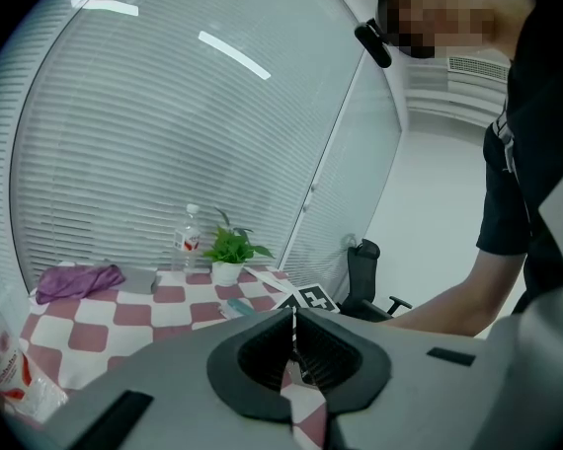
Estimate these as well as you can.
[request] Report the point-to-point distance between pixel x=321, y=243 and pixel x=258, y=226. Measure in metres.
[reply] about 0.54 m
[request] What's the distance to pixel x=361, y=123 from the camera position? Measure in metres.
[reply] about 0.83 m
[request] distance pixel x=398, y=259 and pixel x=409, y=218
Measure in metres.
[reply] about 0.44 m
[request] Depth estimate for pixel x=403, y=150, please. Measure in metres.
[reply] about 1.33 m
